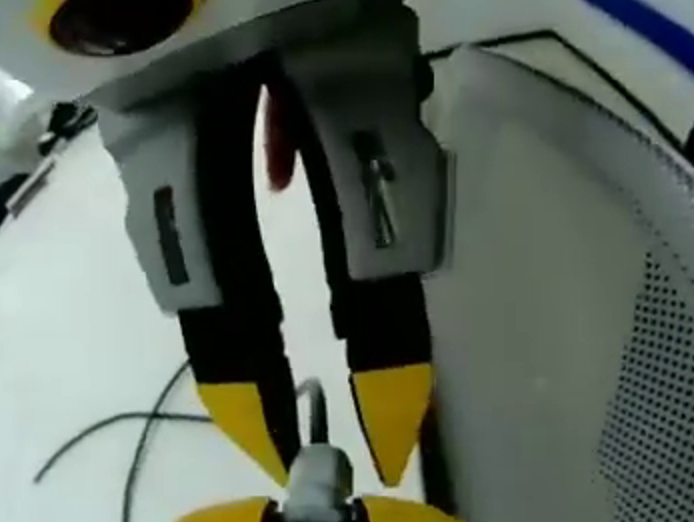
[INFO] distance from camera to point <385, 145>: 0.088 metres.
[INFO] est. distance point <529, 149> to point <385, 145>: 0.149 metres.
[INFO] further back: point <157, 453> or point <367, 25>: Point <157, 453>.
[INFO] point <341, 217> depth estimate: 0.094 metres.
